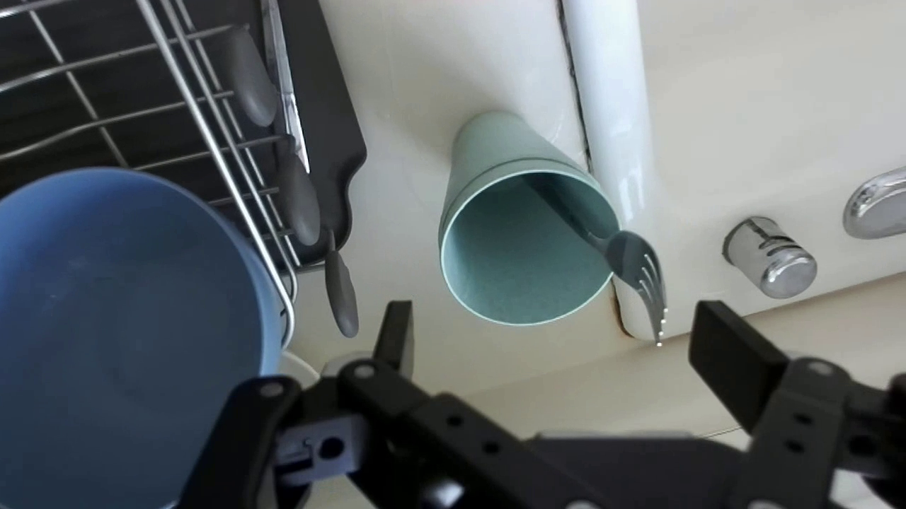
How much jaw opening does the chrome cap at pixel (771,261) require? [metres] 0.040 m
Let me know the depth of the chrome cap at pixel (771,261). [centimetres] 37.2 cm
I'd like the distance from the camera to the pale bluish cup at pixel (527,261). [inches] 11.9 in
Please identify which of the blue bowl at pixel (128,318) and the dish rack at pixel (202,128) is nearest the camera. The dish rack
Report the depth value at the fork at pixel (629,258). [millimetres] 240 mm
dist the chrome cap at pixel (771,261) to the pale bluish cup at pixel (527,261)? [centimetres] 19.7 cm
